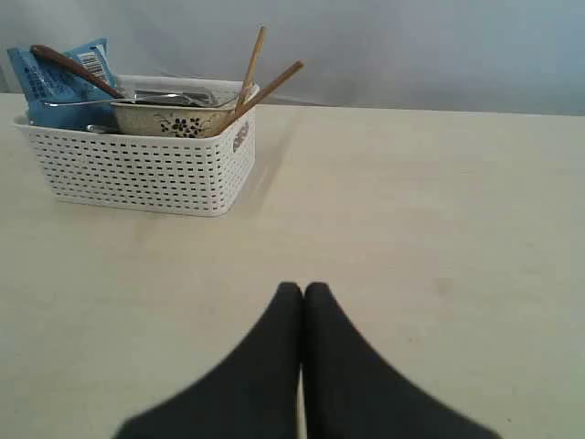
the surface at (225, 97) range from camera	52.0 cm
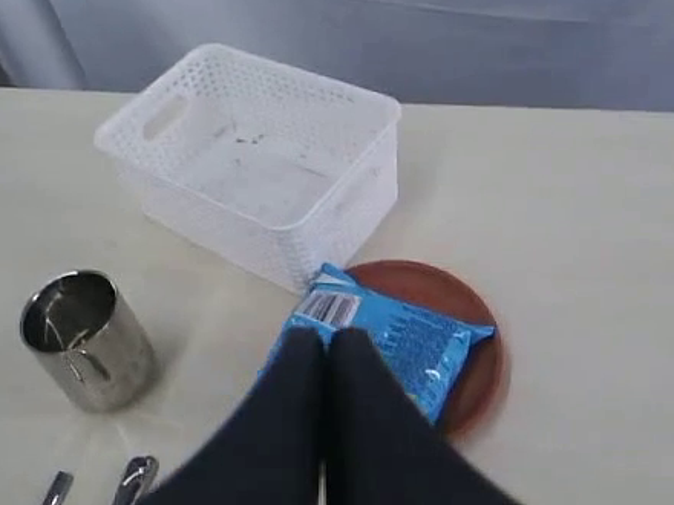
the surface at (320, 358) range from camera	10.4 cm
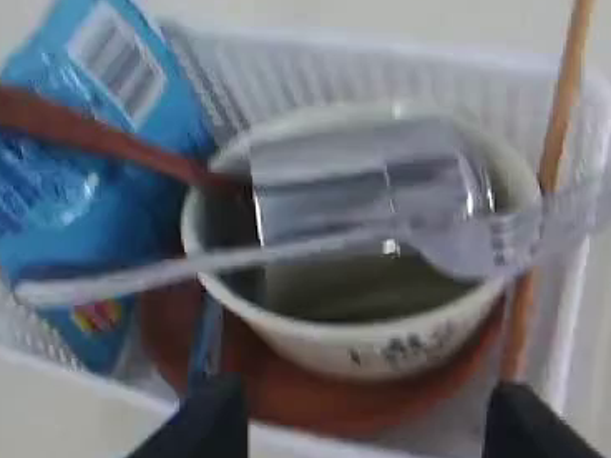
the surface at (145, 20) range from camera	32.2 cm
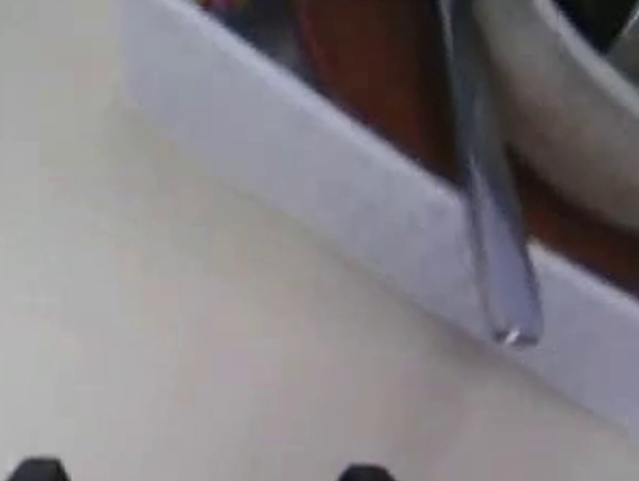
the surface at (328, 269) range from camera	31.4 cm
